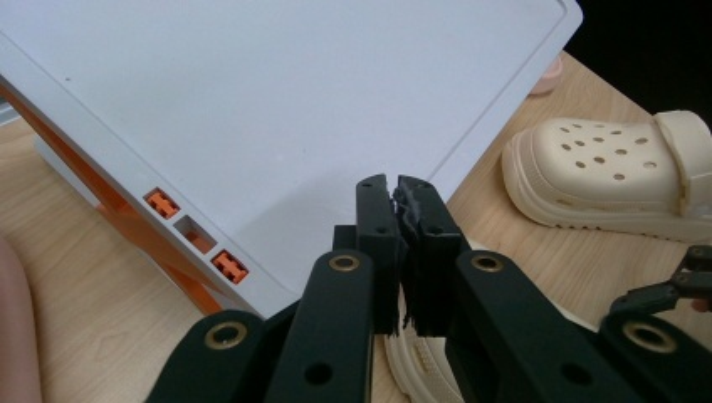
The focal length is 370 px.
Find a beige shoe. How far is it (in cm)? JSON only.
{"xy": [613, 177], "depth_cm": 30.8}
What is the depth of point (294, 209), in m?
0.113
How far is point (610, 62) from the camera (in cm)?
60.1
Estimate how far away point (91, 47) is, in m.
0.121
